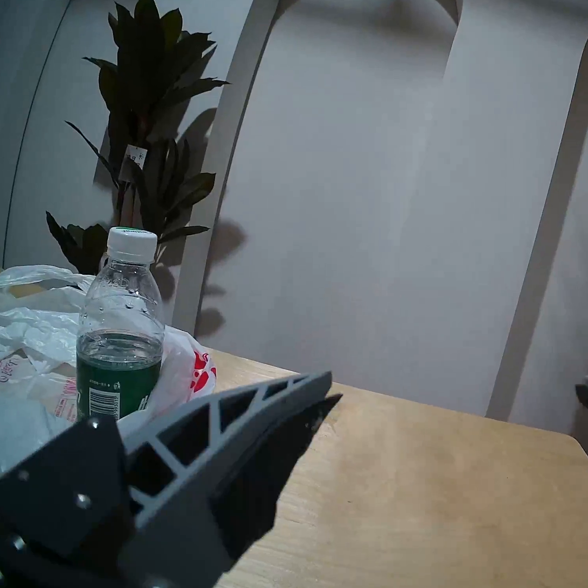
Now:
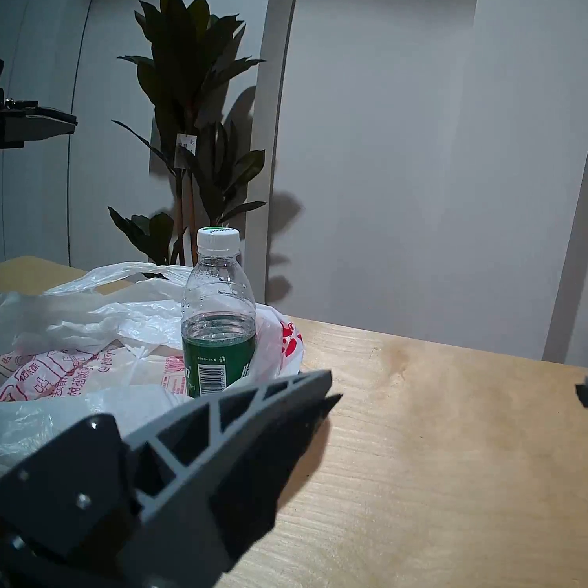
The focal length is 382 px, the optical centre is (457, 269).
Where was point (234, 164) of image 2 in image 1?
[181, 184]
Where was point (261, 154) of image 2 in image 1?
[211, 177]
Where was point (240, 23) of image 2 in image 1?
[211, 43]
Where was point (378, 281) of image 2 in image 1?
[318, 324]
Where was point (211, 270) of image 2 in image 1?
[119, 279]
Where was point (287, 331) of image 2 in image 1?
[200, 363]
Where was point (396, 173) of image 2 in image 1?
[350, 213]
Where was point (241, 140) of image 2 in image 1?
[192, 160]
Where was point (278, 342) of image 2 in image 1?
[187, 374]
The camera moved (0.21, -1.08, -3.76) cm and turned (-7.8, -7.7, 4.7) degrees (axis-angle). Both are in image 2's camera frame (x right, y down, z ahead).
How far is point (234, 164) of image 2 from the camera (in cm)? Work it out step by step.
In image 1: (181, 184)
Lens distortion: too large to triangulate
Depth by eye ≈ 142.1 cm
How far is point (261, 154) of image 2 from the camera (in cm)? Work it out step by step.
In image 1: (211, 177)
Lens distortion: too large to triangulate
Depth by eye ≈ 137.5 cm
